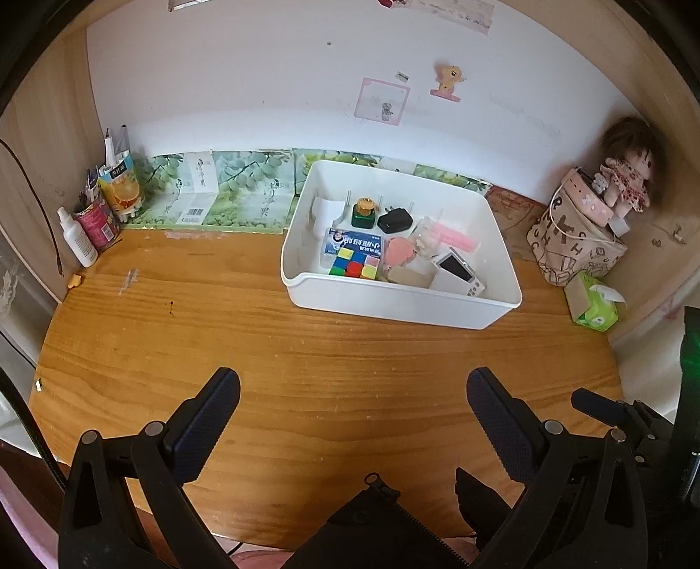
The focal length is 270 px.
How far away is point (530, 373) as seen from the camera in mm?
331

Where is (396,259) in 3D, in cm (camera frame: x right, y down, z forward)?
(6.9, -3.8, 39.8)

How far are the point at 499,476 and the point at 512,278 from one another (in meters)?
0.27

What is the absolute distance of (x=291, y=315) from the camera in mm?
340

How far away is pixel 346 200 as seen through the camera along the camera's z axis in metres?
0.47

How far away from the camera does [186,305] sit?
1.067 feet

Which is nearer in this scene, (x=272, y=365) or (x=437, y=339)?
(x=272, y=365)

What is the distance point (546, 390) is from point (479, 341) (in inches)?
5.81

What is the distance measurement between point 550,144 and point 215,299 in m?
0.61

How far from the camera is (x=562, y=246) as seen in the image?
15.80 inches

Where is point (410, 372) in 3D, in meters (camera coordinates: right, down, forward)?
(0.075, 0.108, 0.316)

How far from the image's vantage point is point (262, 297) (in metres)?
0.35

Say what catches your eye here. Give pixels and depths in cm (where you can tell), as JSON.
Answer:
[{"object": "white handheld console", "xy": [457, 272]}, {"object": "doll", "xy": [626, 174]}, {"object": "black charger", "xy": [394, 218], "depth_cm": 43.8}, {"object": "bare wooden counter", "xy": [306, 371], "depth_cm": 30.1}, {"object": "white bin", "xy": [394, 301], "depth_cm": 31.0}, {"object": "colour cube", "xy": [353, 262], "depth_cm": 33.2}]

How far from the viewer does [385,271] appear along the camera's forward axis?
385 millimetres

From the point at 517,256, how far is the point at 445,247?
182mm

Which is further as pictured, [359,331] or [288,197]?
[288,197]

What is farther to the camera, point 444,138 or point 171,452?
point 444,138

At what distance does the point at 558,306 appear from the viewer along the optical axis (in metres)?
0.42
